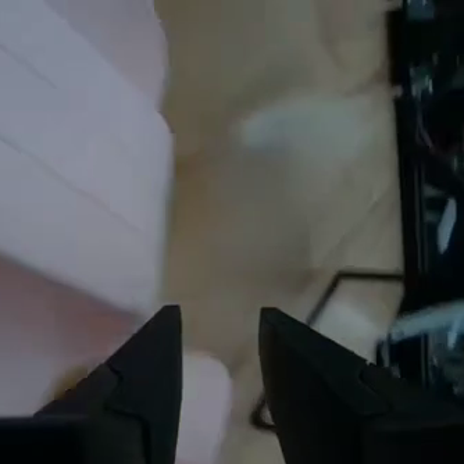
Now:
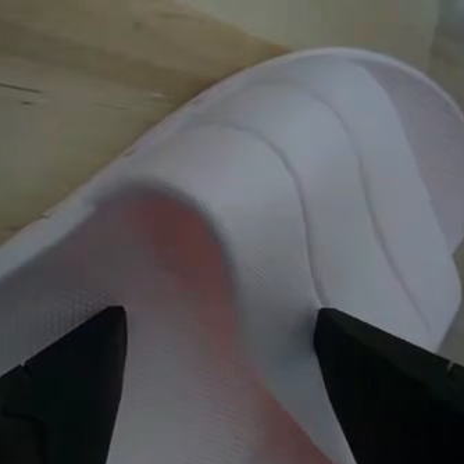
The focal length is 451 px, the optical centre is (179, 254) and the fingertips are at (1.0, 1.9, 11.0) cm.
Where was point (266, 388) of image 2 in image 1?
[34, 276]
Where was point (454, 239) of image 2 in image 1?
[154, 92]
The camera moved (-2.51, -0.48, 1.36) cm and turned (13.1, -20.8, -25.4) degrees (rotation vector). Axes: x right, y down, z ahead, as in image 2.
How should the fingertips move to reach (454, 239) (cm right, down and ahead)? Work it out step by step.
Same point in image 1: (154, 92)
Lens distortion: small
Corrected for the turn = (154, 92) rotated by (-13.1, 20.8, 25.4) degrees = (367, 234)
Disparity in x = 367 - 454 = -87 px
Pixels from centre = 367 - 179 = 188 px
Depth = (focal length × move right - pixels from centre × move ahead) / disparity = (451 × (-2.51) - 188 × 1.36) / (-87) = (-1132.01 - 255.68) / (-87) = -1387.69 / (-87) = 16.0 cm
Right of the camera = (x - centre x) × depth / focal length = (454 - 179) × 16.0 / 451 = 9.8 cm
Down from the camera = (y - centre y) × depth / focal length = (239 - 254) × 16.0 / 451 = -0.5 cm
Offset = (right, down, depth) - fingertips = (9.8, -0.5, 16.0) - (1.0, 1.9, 11.0) = (8.8, -2.4, 5.0) cm
If I closed now, would that point be between the fingertips? no
